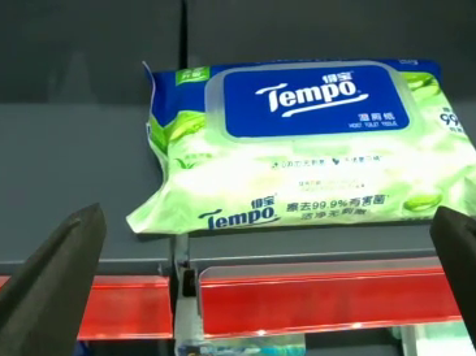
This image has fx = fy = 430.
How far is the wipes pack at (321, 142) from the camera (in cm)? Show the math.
Actual size: about 16.7 cm
Edges: (154, 151), (466, 135)
Size in pixels = sqrt((466 - 154)^2 + (151 - 135)^2) = 312 px
Depth = focal length * actual size / size in pixels = 430 * 16.7 / 312 = 23.0 cm
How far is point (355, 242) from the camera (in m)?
0.24
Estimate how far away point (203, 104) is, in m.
0.24
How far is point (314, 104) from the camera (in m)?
0.23
